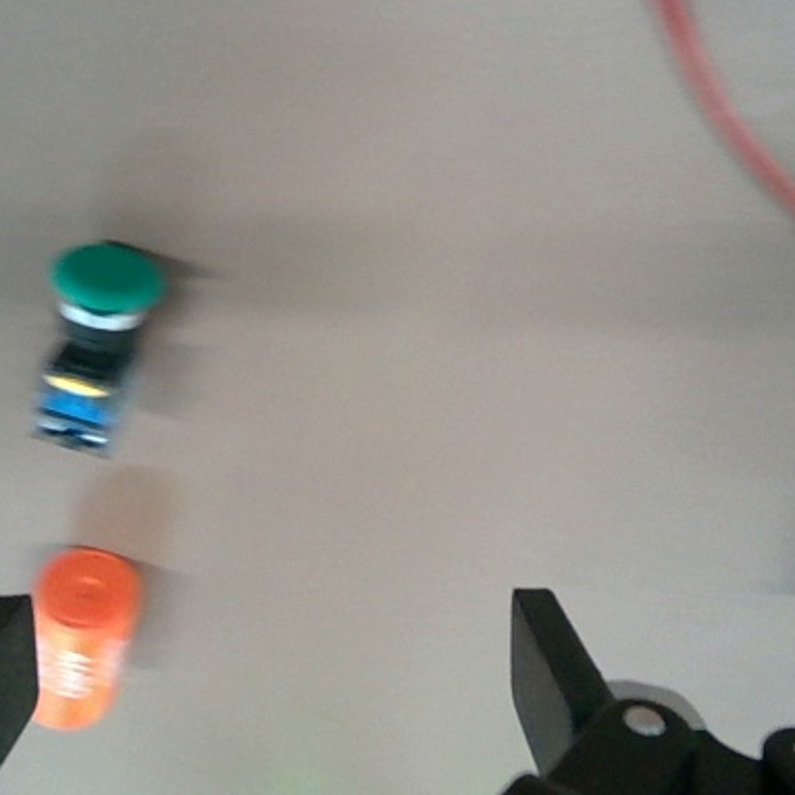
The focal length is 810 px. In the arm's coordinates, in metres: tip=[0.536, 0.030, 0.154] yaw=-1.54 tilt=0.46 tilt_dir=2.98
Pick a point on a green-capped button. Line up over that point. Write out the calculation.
Green-capped button: pixel (98, 275)
Going straight down, the gripper lands at: (339, 253)
Gap right in the image ≈ -0.085 m
Gap up in the image ≈ 0.000 m
Image right, in the arm's axes = (cos(yaw), sin(yaw)) = (cos(-1.54), sin(-1.54)) = (0.031, -1.000)
Image up, in the arm's axes = (-sin(yaw), cos(yaw)) = (1.000, 0.031)
Move = gap right × image right + gap up × image up = -0.085 × (0.031, -1.000) + 0.000 × (1.000, 0.031) = (-0.003, 0.085) m
Goal = tip + move = (0.536, 0.030) + (-0.003, 0.085) = (0.533, 0.115) m
Length of the move = √((-0.003)² + 0.085²) = 0.085 m
Lined up already (within 0.02 m)? 0.085 ≥ 0.02, so no
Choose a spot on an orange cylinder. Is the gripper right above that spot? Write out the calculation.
Orange cylinder: pixel (88, 587)
Going straight down, the gripper lands at: (339, 253)
Gap right in the image ≈ -0.117 m
Gap up in the image ≈ -0.165 m
Image right, in the arm's axes = (cos(yaw), sin(yaw)) = (cos(-1.54), sin(-1.54)) = (0.031, -1.000)
Image up, in the arm's axes = (-sin(yaw), cos(yaw)) = (1.000, 0.031)
Move = gap right × image right + gap up × image up = -0.117 × (0.031, -1.000) + (-0.165) × (1.000, 0.031) = (-0.169, 0.112) m
Goal = tip + move = (0.536, 0.030) + (-0.169, 0.112) = (0.367, 0.142) m
Length of the move = √((-0.169)² + 0.112²) = 0.203 m
Lined up (within 0.02 m)? 0.203 ≥ 0.02, so no
